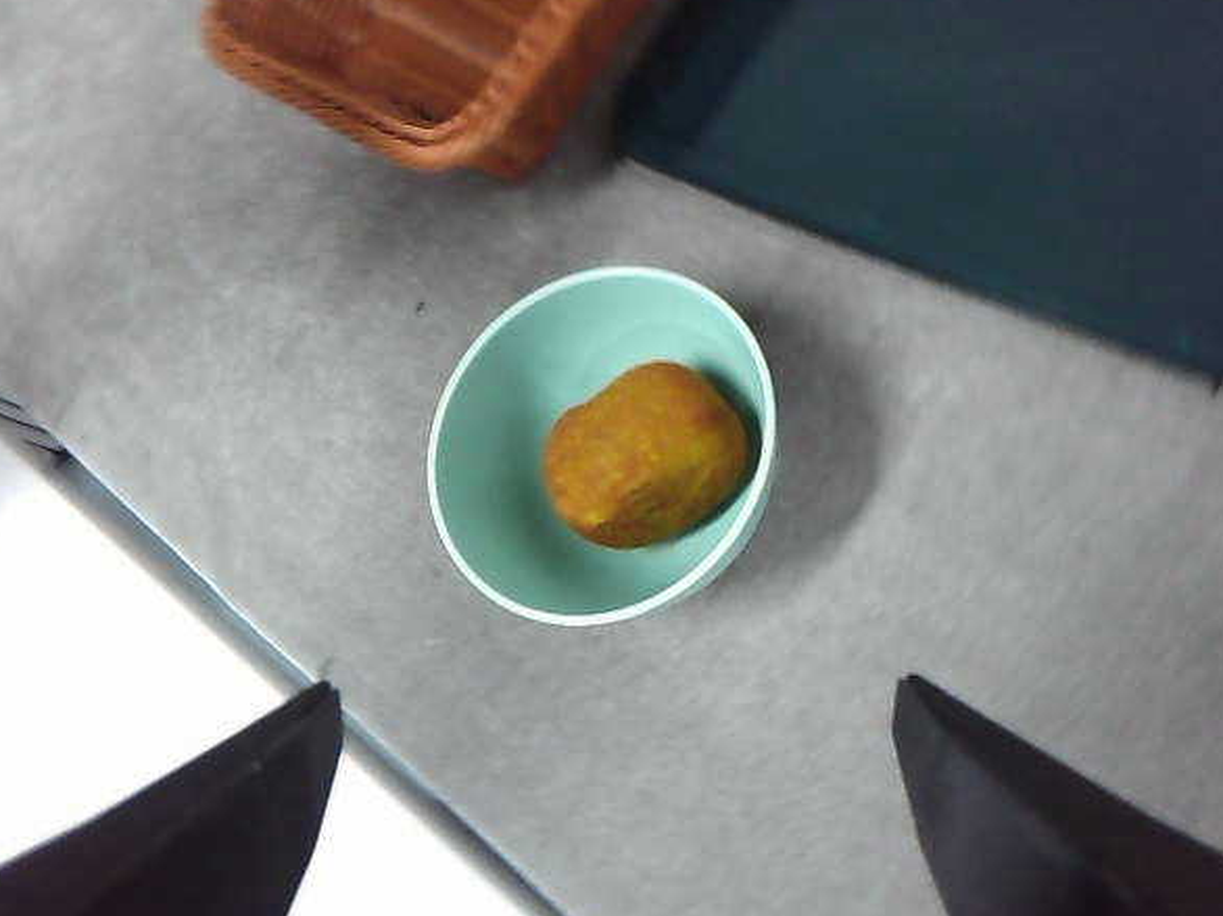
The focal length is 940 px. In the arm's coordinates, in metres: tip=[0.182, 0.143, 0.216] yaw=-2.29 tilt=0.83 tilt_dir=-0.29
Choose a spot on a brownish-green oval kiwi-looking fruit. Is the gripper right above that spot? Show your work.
Brownish-green oval kiwi-looking fruit: at (650, 455)
Spot straight below the gripper: (878, 788)
Error right in the image ≈ -0.054 m
Error up in the image ≈ 0.099 m
Image right, in the arm's axes = (cos(yaw), sin(yaw)) = (cos(-2.29), sin(-2.29)) = (-0.659, -0.752)
Image up, in the arm's axes = (-sin(yaw), cos(yaw)) = (0.752, -0.659)
Move = error right * image right + error up * image up = -0.054 * (-0.659, -0.752) + 0.099 * (0.752, -0.659) = (0.110, -0.025) m
Goal = tip + move = (0.182, 0.143) + (0.110, -0.025) = (0.292, 0.118) m
Length of the move = sqrt(0.110^2 + (-0.025)^2) = 0.113 m
Lined up (within 0.02 m)? 0.113 >= 0.02, so no
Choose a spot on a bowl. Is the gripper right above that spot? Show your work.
Bowl: at (604, 320)
Spot straight below the gripper: (878, 788)
Error right in the image ≈ -0.073 m
Error up in the image ≈ 0.157 m
Image right, in the arm's axes = (cos(yaw), sin(yaw)) = (cos(-2.29), sin(-2.29)) = (-0.659, -0.752)
Image up, in the arm's axes = (-sin(yaw), cos(yaw)) = (0.752, -0.659)
Move = error right * image right + error up * image up = -0.073 * (-0.659, -0.752) + 0.157 * (0.752, -0.659) = (0.166, -0.049) m
Goal = tip + move = (0.182, 0.143) + (0.166, -0.049) = (0.348, 0.094) m
Length of the move = sqrt(0.166^2 + (-0.049)^2) = 0.173 m
Lined up (within 0.02 m)? 0.173 >= 0.02, so no
